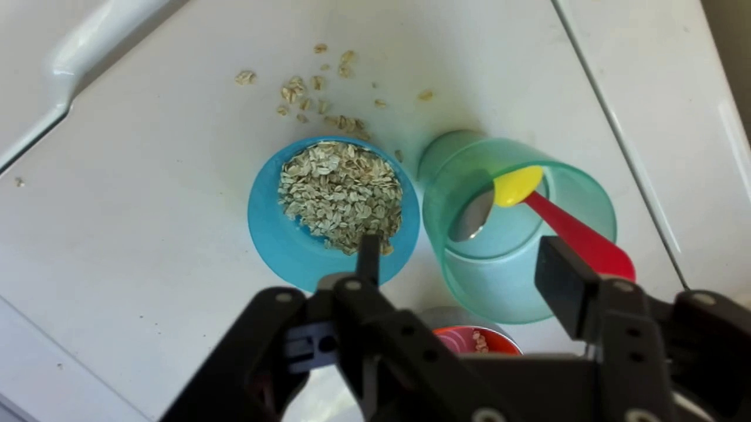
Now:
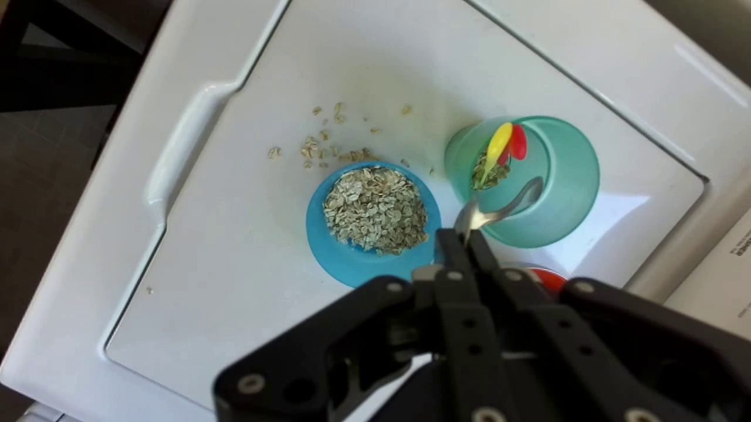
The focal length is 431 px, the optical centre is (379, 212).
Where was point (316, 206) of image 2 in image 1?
[274, 165]
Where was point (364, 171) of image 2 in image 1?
[348, 147]
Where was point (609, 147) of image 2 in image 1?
[616, 226]
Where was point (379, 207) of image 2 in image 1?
[349, 195]
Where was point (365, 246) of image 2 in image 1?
[314, 230]
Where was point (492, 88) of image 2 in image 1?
[531, 111]
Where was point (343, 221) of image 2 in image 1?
[299, 194]
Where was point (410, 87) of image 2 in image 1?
[443, 69]
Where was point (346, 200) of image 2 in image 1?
[313, 171]
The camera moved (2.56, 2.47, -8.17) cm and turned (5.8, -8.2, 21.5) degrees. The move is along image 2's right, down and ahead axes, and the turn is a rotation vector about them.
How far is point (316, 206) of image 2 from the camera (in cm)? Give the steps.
Match in image 1: (274, 165)
Lens distortion: small
Without the rotation = (274, 165) rotated by (-5.8, 8.2, -21.5) degrees = (335, 238)
Shift in y = 238 − 206 = 32 px
Pixels from centre = 238 − 212 = 26 px
Depth = (focal length × move down − pixels from centre × move ahead) / shift = (431 × 2.47 − 26 × (-8.17)) / 32 = (1064.57 − (-212.42)) / 32 = 1276.99 / 32 = 39.9 cm
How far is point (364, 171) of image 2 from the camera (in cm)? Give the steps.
Match in image 1: (348, 147)
Lens distortion: small
Without the rotation = (348, 147) rotated by (-5.8, 8.2, -21.5) degrees = (395, 195)
Shift in x = 395 − 364 = 31 px
Pixels from centre = 395 − 379 = 16 px
Depth = (focal length × move right − pixels from centre × move ahead) / shift = (431 × 2.56 − 16 × (-8.17)) / 31 = (1103.36 − (-130.72)) / 31 = 1234.08 / 31 = 39.8 cm
